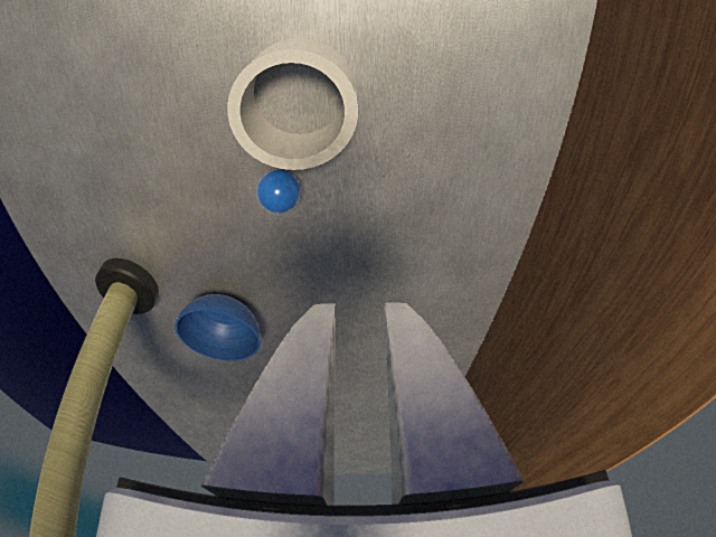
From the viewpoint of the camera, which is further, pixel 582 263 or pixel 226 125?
pixel 582 263

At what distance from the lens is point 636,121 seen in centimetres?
45.5

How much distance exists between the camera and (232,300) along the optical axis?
0.426 meters

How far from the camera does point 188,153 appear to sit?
312mm

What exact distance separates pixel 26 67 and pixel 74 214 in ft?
0.603

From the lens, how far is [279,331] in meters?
0.507

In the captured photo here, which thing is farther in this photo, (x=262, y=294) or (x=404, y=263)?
(x=262, y=294)

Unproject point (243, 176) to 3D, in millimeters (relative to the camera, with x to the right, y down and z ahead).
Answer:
(-109, -88, 334)

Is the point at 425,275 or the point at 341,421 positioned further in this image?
the point at 341,421

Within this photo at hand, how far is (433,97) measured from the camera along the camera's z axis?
0.286 m

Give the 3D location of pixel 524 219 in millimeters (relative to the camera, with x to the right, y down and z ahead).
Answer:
(183, -54, 379)

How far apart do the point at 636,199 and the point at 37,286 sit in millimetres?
2751

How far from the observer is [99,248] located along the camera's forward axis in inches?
15.25

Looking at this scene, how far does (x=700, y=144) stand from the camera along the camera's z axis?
12.88 inches

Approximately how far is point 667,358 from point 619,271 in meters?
0.183

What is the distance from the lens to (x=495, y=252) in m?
0.413

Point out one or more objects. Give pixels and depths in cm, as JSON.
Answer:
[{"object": "bowl", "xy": [218, 328], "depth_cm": 48.4}, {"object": "ball", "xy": [278, 191], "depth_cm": 30.6}]

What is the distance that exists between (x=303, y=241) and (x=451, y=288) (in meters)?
0.192
